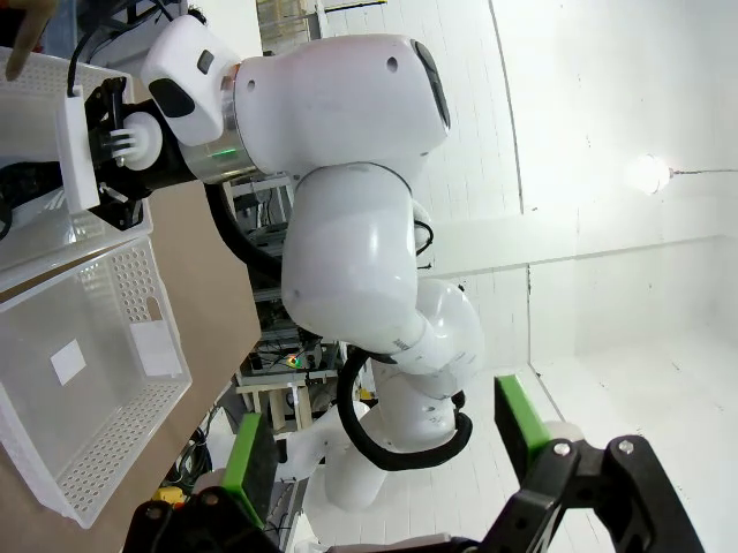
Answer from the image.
Can you tell how far the spot at (723, 272) is from the camera?
Options: 8.4 feet | 12.2 feet
12.2 feet

Could you work out the distance between the spot at (513, 341) and the spot at (723, 272)?
Options: 9.3 feet | 4.3 feet | 20.1 feet | 2.0 feet
9.3 feet

what is distance of the spot at (574, 409) to the camera
Options: 6.3 feet | 3.5 feet | 11.3 feet | 1.9 feet
11.3 feet

distance from camera to the spot at (513, 341)?
Options: 9.8 feet | 6.6 feet | 14.4 feet
14.4 feet

Depth estimate for the spot at (644, 148), please.
Options: 30.1 feet | 11.6 feet | 18.7 feet
11.6 feet

